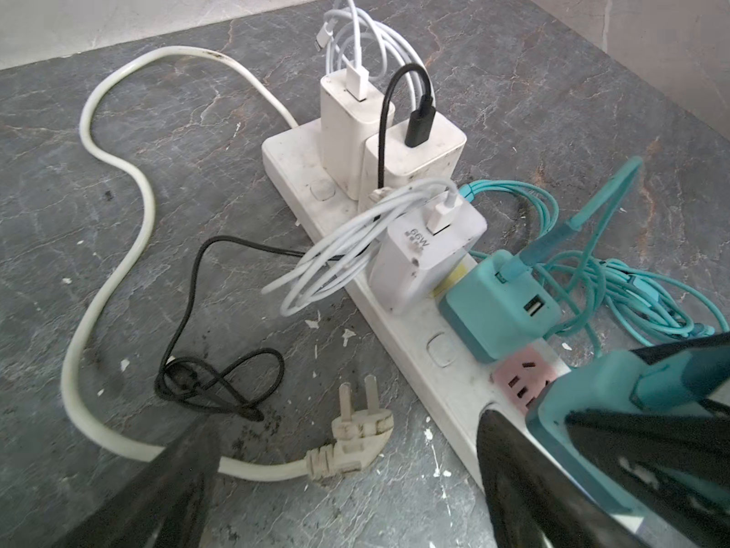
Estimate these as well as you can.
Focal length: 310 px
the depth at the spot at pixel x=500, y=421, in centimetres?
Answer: ~9.4 cm
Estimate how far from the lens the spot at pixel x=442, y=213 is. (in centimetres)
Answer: ~14.3 cm
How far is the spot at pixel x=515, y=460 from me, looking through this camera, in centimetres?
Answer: ~7.9 cm
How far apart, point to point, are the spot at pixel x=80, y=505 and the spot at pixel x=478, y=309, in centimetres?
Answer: ~21.8 cm
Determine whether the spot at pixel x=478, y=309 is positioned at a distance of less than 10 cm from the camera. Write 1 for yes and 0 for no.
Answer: 0
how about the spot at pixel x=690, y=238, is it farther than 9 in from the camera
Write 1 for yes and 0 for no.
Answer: 1
